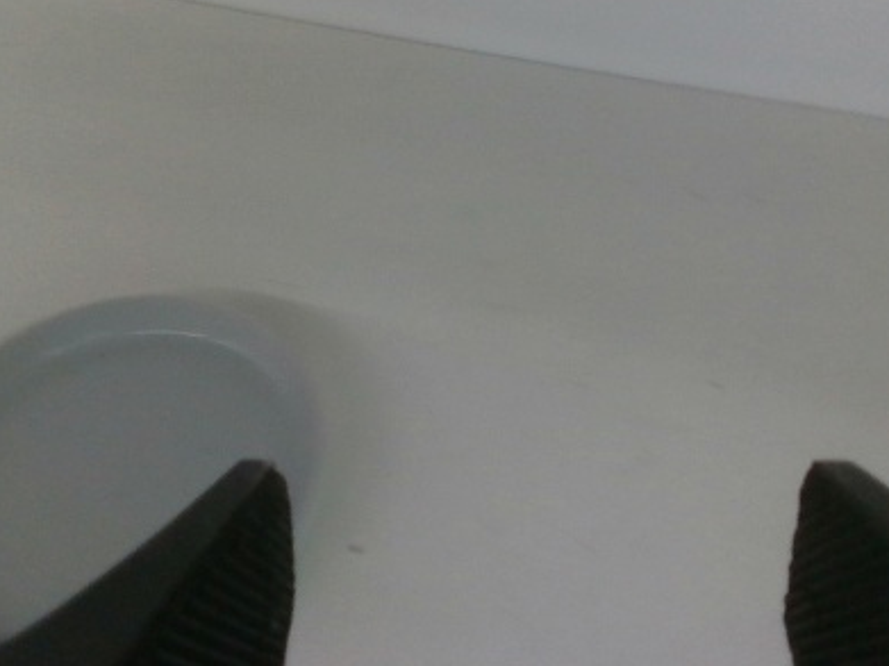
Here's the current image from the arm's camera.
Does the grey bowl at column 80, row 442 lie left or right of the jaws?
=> Pretty sure it's left.
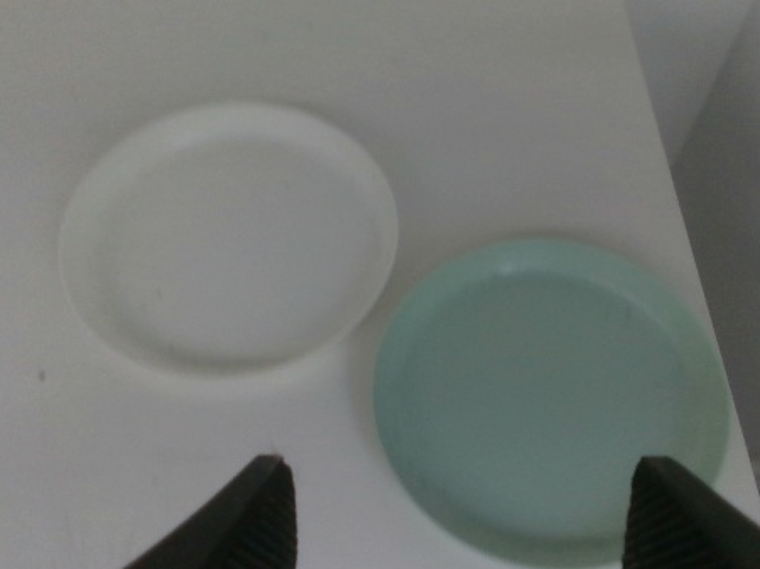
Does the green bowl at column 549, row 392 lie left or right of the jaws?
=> Pretty sure it's right.
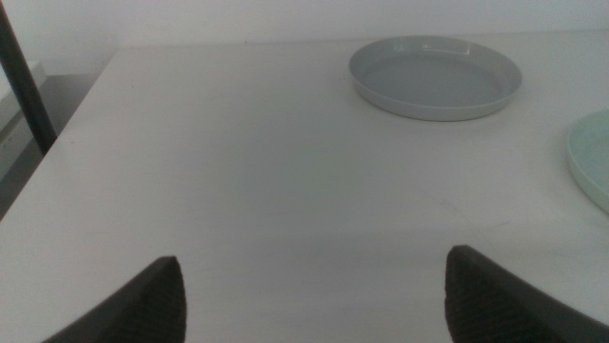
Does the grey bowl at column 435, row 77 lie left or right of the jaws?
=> Pretty sure it's right.
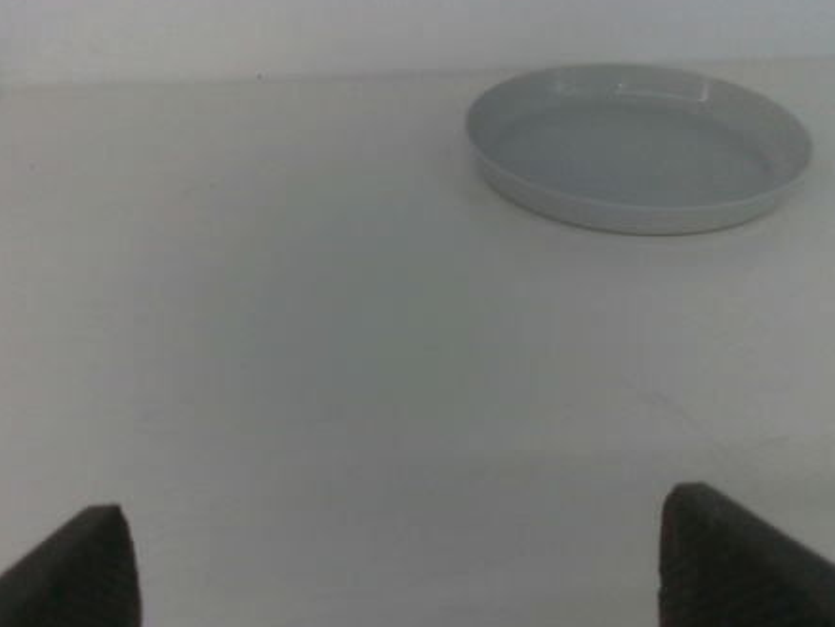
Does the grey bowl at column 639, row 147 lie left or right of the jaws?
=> Pretty sure it's right.
